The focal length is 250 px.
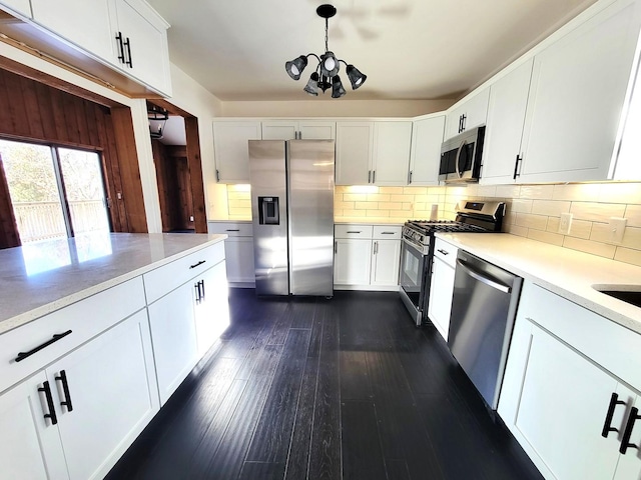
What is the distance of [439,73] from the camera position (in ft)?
8.61

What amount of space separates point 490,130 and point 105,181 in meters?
4.44

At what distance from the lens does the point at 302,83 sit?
2.92m

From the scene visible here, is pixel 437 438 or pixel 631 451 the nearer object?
pixel 631 451

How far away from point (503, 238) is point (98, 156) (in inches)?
187

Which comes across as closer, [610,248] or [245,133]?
[610,248]

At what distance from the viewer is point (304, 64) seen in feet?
5.84

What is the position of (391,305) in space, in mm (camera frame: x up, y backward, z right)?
(-775, -2963, 835)

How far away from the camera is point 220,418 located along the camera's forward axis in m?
1.47

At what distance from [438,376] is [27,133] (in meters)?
4.20

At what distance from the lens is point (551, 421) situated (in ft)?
3.51

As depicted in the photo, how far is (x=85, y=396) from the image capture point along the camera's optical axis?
98 cm

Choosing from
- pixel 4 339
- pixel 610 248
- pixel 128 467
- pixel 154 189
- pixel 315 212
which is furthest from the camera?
pixel 315 212

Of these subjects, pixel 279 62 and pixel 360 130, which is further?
pixel 360 130

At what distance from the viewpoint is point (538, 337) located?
1.16 meters

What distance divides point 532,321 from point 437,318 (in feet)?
3.64

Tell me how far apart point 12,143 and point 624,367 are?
454cm

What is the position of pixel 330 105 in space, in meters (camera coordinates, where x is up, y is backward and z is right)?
(1.87, -3.48, 0.13)

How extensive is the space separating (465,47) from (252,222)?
2674 millimetres

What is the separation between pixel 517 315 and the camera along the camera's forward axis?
1303 mm

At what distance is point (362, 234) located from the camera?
10.4ft

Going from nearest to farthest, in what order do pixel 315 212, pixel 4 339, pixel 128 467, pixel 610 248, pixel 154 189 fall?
pixel 4 339
pixel 128 467
pixel 610 248
pixel 154 189
pixel 315 212

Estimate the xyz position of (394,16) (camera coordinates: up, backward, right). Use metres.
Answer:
(1.57, -1.76, 0.52)
